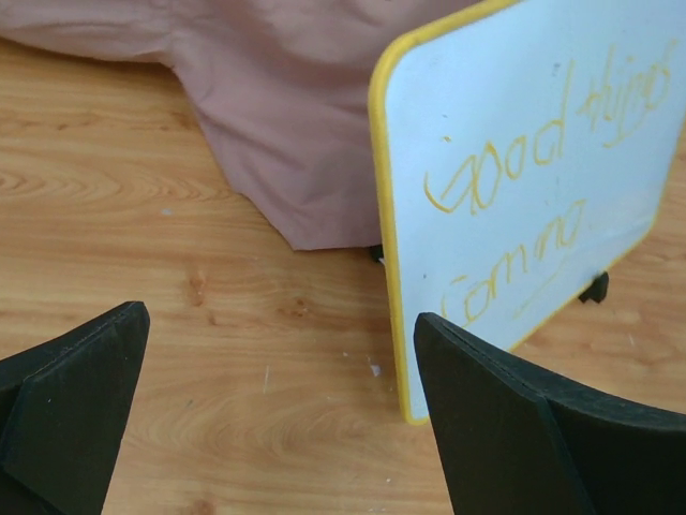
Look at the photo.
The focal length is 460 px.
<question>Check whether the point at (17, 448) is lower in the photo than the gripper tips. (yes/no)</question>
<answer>yes</answer>
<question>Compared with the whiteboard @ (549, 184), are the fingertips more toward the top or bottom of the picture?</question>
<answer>bottom</answer>
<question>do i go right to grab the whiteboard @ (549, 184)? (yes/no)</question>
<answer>yes</answer>
